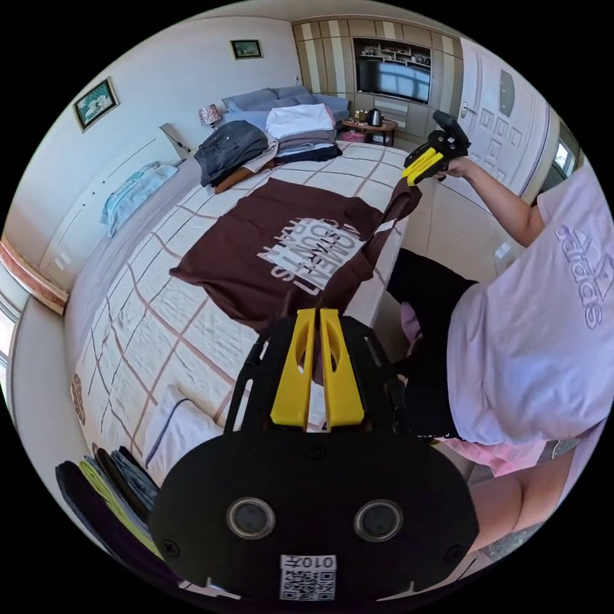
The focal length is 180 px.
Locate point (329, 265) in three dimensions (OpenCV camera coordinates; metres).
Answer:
(0.048, -0.117, 0.430)

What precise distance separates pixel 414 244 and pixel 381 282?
108.2 cm

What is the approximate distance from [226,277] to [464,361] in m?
0.608

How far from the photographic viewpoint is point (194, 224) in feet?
1.973

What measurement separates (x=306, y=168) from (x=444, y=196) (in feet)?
6.316

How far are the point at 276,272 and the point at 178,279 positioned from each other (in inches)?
13.62

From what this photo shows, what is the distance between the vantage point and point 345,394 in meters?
0.070

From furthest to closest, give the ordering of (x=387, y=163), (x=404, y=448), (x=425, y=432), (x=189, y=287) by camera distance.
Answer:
(x=387, y=163) > (x=189, y=287) > (x=425, y=432) > (x=404, y=448)

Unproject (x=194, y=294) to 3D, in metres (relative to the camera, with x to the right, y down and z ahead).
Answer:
(-0.329, -0.053, 0.451)

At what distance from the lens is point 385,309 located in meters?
1.061

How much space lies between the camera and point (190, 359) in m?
0.375

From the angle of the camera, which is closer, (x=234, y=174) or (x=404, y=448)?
(x=404, y=448)

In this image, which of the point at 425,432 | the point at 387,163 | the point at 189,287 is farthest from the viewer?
the point at 387,163

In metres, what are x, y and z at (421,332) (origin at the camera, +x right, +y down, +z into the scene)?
(0.395, 0.068, 0.565)

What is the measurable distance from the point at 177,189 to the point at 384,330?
5.404 feet

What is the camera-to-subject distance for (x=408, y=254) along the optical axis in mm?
611

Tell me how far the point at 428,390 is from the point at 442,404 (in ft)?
0.171

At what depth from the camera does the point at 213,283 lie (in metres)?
0.444

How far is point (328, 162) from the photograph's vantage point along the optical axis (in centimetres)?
67.0

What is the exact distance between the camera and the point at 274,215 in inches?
20.68

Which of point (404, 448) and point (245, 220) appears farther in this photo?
point (245, 220)

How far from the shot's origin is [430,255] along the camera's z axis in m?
1.174
